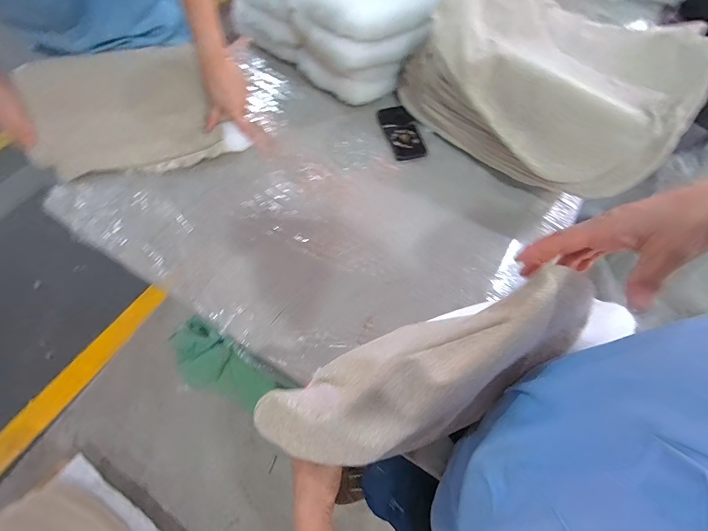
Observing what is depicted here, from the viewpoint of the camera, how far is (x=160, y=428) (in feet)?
4.09

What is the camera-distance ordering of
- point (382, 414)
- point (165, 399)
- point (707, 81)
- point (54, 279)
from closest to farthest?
point (382, 414) → point (707, 81) → point (165, 399) → point (54, 279)

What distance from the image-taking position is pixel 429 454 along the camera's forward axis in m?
0.55

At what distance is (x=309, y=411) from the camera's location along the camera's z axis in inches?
13.96

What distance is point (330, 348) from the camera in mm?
616

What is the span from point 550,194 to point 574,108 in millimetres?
190

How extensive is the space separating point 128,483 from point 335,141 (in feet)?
4.31

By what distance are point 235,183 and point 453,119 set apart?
510 millimetres

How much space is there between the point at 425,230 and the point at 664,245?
0.44 m

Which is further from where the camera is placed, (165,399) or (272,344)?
(165,399)

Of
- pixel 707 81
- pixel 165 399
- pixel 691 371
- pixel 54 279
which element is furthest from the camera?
pixel 54 279

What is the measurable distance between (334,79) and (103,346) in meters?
1.46

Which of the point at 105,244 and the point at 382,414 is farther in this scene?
the point at 105,244

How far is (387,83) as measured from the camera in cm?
85.3

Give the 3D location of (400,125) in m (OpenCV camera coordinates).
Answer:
(0.116, -0.346, 0.853)

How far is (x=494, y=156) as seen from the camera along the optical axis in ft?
2.52

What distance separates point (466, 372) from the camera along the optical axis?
337mm

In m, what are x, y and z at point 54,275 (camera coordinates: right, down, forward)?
(-1.347, 0.044, 1.551)

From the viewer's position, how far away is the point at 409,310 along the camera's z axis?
65.8 cm

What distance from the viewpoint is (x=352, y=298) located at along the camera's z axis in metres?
0.66

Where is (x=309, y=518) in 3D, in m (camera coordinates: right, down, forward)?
(-0.053, 0.302, 0.411)

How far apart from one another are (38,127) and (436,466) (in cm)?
101.2
